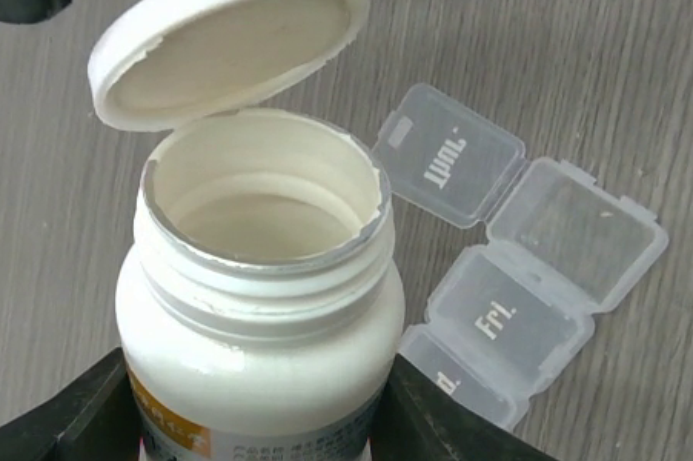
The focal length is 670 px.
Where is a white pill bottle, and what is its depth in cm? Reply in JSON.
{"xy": [258, 288], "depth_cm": 8.9}
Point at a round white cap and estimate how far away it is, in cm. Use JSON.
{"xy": [226, 37], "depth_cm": 8.8}
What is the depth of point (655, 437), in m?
0.176
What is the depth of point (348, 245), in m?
0.089
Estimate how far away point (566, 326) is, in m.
0.171
